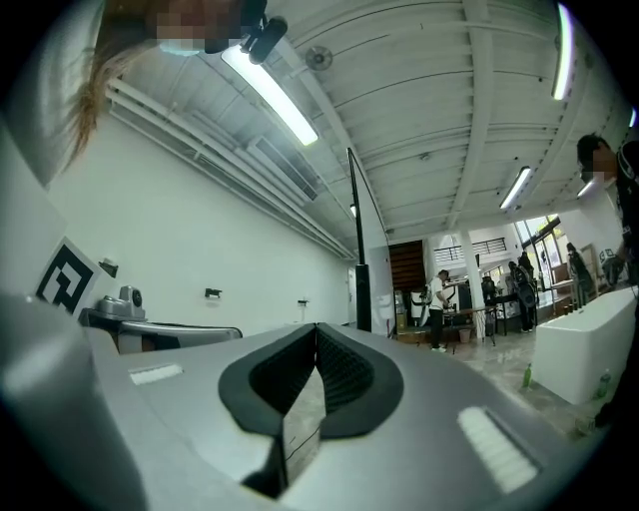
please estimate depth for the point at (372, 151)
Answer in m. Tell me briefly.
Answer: The point at (372, 151) sits about 1.60 m away.
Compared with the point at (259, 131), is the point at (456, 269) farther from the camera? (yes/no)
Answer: yes
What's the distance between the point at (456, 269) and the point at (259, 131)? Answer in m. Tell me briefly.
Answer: Just about 7.31 m.
